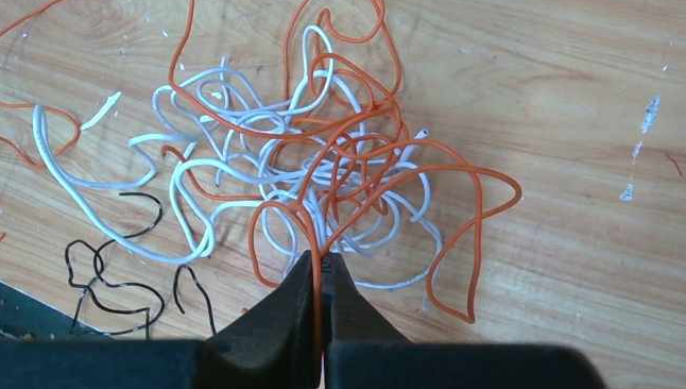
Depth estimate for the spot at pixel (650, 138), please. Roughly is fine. 7 in.
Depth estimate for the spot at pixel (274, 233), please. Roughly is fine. 9 in.
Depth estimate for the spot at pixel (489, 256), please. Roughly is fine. 8 in.
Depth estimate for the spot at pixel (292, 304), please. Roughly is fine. 4 in.
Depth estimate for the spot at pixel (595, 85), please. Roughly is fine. 7 in.
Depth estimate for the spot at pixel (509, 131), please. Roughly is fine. 8 in.
